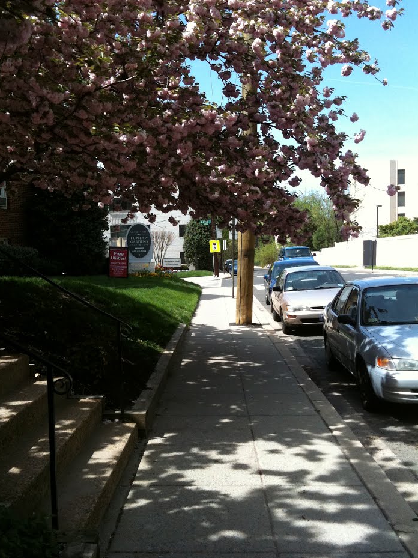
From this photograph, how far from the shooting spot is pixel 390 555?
158 inches

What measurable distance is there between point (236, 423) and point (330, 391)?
2.57 meters

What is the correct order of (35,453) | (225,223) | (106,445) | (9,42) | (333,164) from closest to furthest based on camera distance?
(9,42)
(35,453)
(106,445)
(333,164)
(225,223)

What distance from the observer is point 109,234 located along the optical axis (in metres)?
55.3

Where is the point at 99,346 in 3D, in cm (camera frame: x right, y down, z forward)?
(-147, 91, 845)

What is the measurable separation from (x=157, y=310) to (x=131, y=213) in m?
5.50

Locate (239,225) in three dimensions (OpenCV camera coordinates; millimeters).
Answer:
(507, -876, 10376)

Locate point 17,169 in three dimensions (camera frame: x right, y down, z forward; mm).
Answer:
(-2929, -1682, 9684)

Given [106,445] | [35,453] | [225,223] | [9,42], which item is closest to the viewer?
[9,42]

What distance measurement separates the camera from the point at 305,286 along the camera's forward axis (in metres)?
16.4

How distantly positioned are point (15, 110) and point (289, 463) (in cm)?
495

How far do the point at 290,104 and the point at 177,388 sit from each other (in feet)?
14.3

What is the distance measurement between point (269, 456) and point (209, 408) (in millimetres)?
2020

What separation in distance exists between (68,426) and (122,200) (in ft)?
17.7

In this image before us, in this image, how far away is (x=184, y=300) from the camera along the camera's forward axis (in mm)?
22628

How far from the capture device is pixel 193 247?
69.4 metres

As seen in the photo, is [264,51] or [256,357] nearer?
[264,51]

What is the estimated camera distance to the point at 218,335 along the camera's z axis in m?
15.3

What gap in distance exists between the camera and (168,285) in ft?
89.3

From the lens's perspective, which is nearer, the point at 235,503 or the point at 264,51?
the point at 235,503

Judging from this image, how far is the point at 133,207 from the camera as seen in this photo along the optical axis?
1024cm

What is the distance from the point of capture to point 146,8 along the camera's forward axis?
7.50 meters

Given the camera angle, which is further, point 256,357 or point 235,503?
point 256,357
